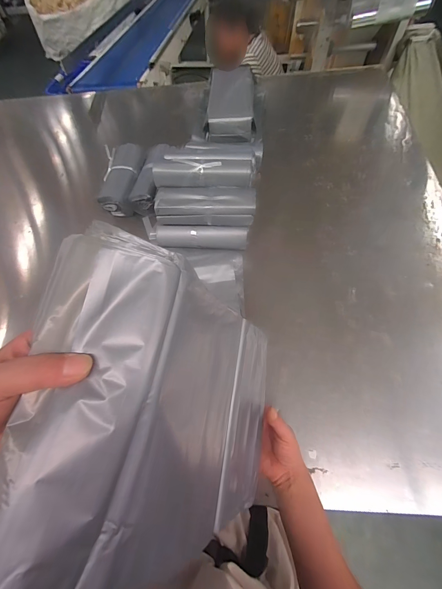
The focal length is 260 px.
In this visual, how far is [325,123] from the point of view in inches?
46.34

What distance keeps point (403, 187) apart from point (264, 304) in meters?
0.52

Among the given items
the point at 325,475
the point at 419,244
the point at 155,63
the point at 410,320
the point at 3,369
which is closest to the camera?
the point at 3,369

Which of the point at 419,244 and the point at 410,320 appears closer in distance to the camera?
the point at 410,320

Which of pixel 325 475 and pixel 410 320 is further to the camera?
pixel 410 320

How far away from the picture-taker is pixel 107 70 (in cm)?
131.4

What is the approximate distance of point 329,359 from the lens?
0.54 metres

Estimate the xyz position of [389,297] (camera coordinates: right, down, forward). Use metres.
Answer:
(0.380, 0.008, 0.592)

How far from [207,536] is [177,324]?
217 millimetres

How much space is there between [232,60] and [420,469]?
1.93 metres

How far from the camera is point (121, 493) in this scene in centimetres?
17.3

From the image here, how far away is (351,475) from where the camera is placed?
45.6 cm

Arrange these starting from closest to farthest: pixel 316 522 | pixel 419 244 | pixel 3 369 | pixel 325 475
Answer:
pixel 3 369, pixel 316 522, pixel 325 475, pixel 419 244

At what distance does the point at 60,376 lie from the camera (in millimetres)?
171

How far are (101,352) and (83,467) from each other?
70 mm

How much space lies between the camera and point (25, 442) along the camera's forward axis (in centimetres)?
16.6

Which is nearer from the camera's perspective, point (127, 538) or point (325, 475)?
point (127, 538)

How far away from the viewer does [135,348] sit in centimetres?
18.7

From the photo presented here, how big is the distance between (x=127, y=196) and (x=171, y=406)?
68.6 cm

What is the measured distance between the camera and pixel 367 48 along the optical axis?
1.19 m

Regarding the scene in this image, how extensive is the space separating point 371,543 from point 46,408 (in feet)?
4.85

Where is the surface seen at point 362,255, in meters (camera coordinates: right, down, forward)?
(0.346, -0.096, 0.640)

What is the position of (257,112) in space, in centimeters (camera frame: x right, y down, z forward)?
(12.2, -61.1, 88.1)
